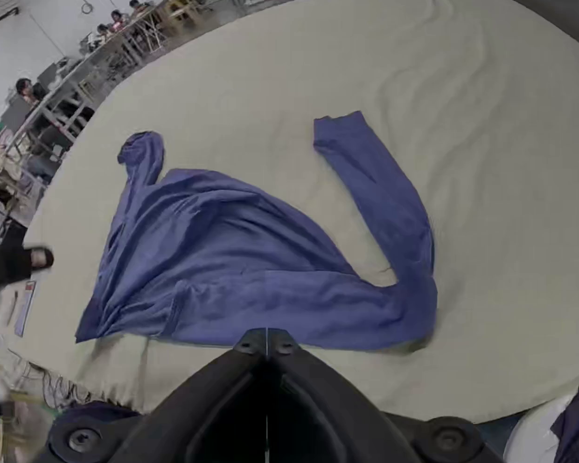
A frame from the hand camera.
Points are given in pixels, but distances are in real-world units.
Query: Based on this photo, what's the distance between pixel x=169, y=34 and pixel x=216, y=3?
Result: 1609 mm
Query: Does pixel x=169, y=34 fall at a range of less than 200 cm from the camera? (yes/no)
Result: No
